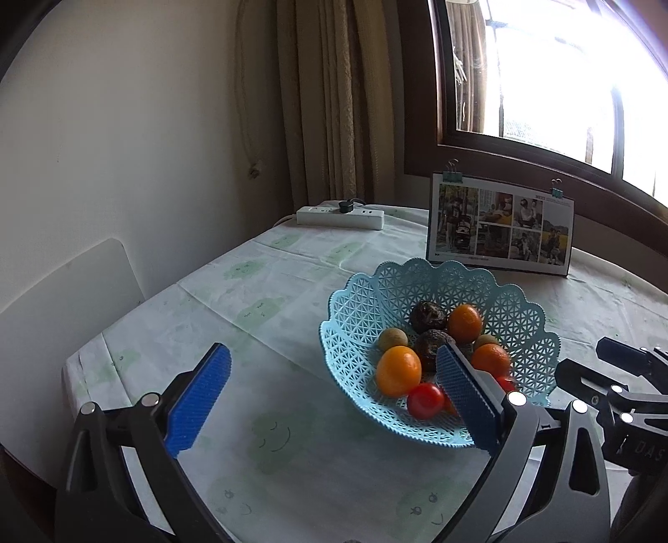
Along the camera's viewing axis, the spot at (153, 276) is 57.7 cm out.
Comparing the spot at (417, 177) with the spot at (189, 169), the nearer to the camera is the spot at (189, 169).
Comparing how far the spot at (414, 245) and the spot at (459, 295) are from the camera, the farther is the spot at (414, 245).
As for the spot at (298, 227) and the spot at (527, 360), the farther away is the spot at (298, 227).
